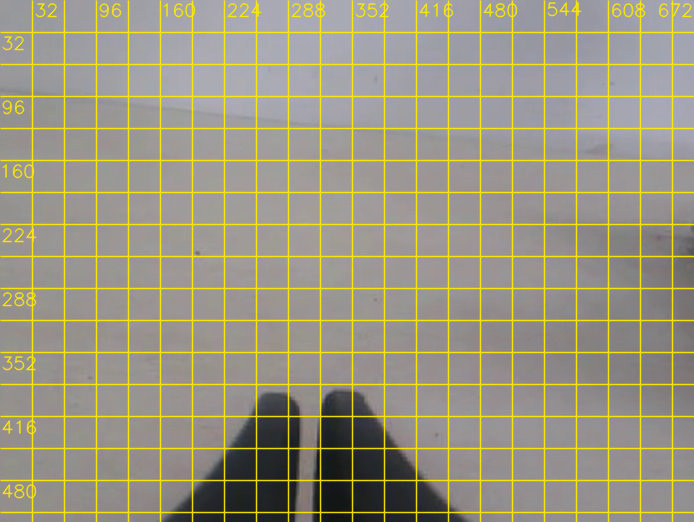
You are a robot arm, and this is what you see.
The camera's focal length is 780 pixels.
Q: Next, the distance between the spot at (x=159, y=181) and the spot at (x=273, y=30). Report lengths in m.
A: roughly 0.165 meters
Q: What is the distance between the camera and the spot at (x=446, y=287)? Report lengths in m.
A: roughly 0.492 meters
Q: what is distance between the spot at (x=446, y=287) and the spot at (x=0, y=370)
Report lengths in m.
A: roughly 0.262 meters
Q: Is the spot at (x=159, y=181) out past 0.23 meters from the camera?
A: yes
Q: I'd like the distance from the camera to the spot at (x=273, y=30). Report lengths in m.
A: roughly 0.621 meters
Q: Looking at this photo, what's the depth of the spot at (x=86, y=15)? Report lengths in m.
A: roughly 0.596 meters
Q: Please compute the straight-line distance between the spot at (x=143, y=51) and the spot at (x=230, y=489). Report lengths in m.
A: roughly 0.587 meters
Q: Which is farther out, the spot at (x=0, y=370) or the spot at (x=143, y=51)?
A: the spot at (x=143, y=51)
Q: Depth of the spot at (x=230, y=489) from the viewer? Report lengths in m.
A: roughly 0.084 meters
